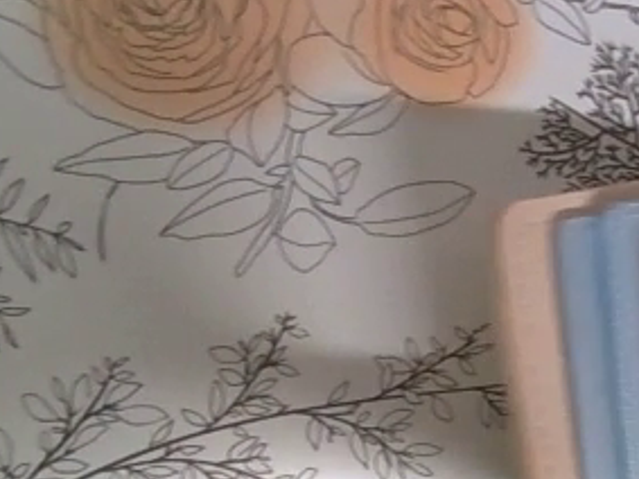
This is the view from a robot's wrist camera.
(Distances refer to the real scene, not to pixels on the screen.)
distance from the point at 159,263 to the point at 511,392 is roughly 6.2 centimeters
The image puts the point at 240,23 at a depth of 14.4 centimeters.
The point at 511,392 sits 14.8 centimeters from the camera.
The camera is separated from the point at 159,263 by 14.1 centimeters.
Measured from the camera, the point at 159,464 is 14.0 centimeters away.
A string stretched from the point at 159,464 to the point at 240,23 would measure 6.9 centimeters.
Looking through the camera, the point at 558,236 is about 13.8 centimeters away.
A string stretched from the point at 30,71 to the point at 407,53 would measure 5.7 centimeters.
